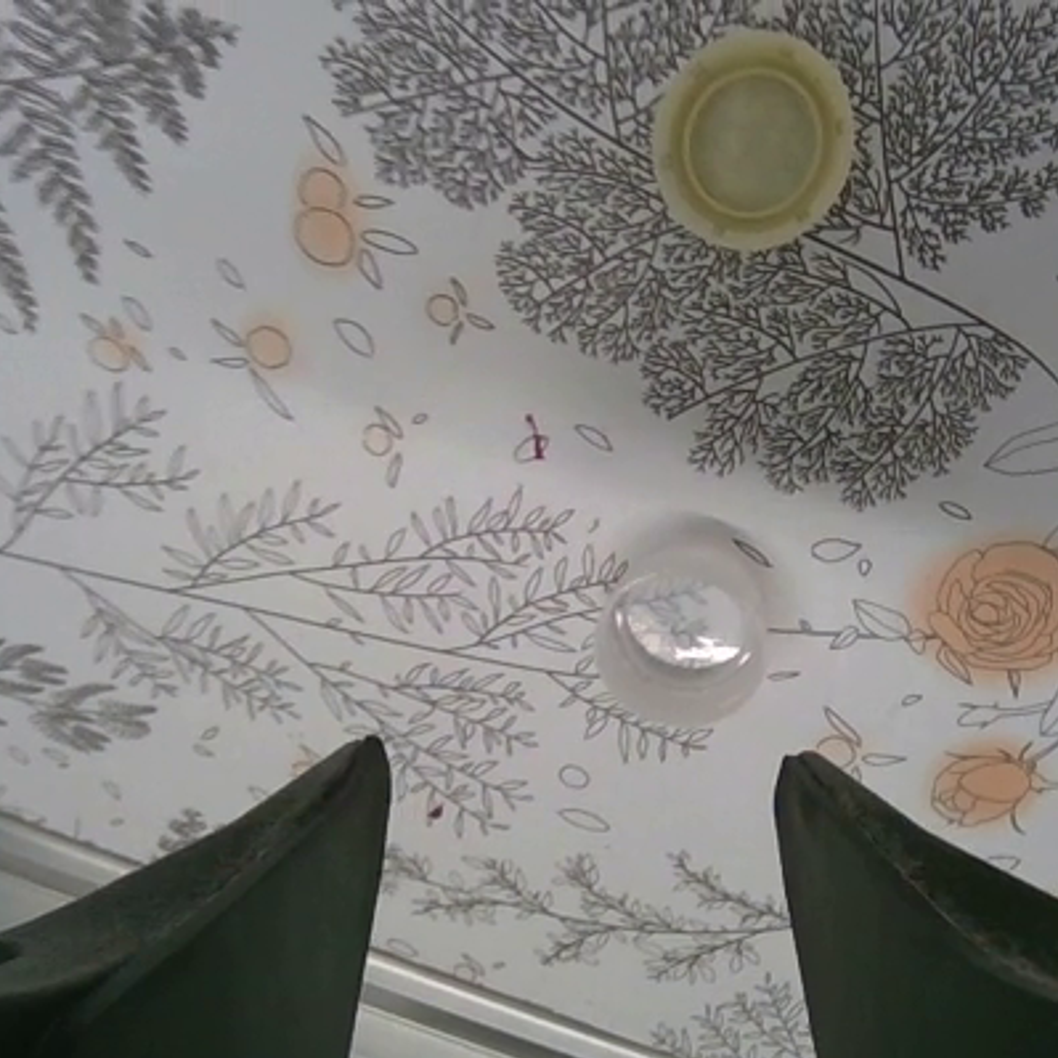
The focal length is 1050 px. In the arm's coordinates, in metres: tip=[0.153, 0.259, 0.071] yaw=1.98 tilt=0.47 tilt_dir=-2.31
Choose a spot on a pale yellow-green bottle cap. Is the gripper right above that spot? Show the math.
Pale yellow-green bottle cap: at (754, 117)
Spot straight below the gripper: (649, 595)
Gap right in the picture: about 0.016 m
Gap up in the picture: about 0.085 m
Picture right, in the arm's axes = (cos(yaw), sin(yaw)) = (cos(1.98), sin(1.98)) = (-0.398, 0.917)
Picture up, in the arm's axes = (-sin(yaw), cos(yaw)) = (-0.917, -0.398)
Move = gap right * picture right + gap up * picture up = 0.016 * (-0.398, 0.917) + 0.085 * (-0.917, -0.398) = (-0.084, -0.019) m
Target = tip + move = (0.153, 0.259) + (-0.084, -0.019) = (0.069, 0.240) m
Length of the move = sqrt((-0.084)^2 + (-0.019)^2) = 0.086 m
Lined up (within 0.02 m)? 0.086 >= 0.02, so no
